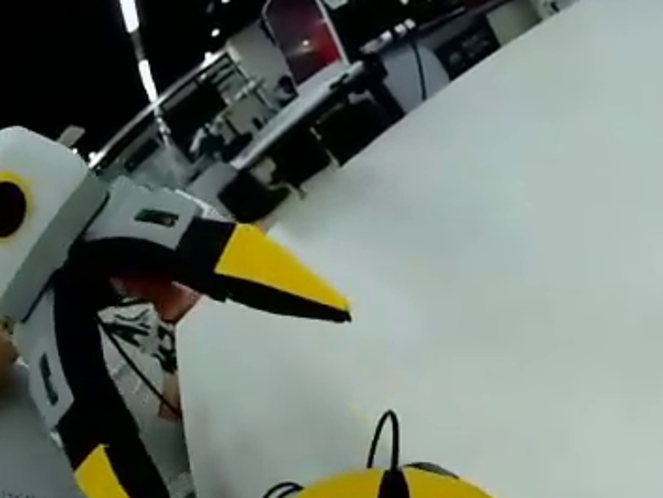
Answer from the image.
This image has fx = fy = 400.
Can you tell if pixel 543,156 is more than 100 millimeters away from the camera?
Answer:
Yes
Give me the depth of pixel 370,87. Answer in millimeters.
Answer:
713 millimeters
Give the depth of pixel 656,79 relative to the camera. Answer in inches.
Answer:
10.6 inches
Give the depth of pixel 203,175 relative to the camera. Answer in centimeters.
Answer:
344.2 centimeters
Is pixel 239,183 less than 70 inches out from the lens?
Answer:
No
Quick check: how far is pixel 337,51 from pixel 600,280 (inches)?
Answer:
21.7 inches
